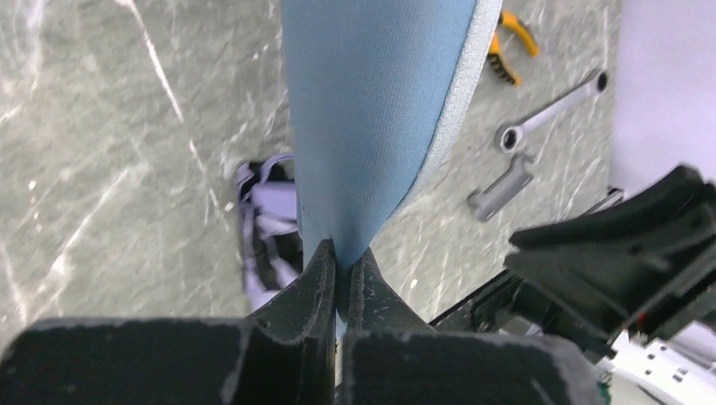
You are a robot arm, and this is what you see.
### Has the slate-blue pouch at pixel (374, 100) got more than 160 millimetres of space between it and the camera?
No.

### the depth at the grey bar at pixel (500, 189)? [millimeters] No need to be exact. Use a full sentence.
Relative to the camera, the grey bar at pixel (500, 189) sits at a depth of 510 millimetres.

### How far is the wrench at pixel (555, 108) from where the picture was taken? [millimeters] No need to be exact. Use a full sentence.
The estimated depth of the wrench at pixel (555, 108) from the camera is 525 millimetres.

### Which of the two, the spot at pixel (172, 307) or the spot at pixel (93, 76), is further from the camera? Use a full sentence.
Given the spot at pixel (172, 307) and the spot at pixel (93, 76), the farther one from the lens is the spot at pixel (172, 307).

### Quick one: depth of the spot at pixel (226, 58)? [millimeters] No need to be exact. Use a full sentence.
The estimated depth of the spot at pixel (226, 58) from the camera is 302 millimetres.

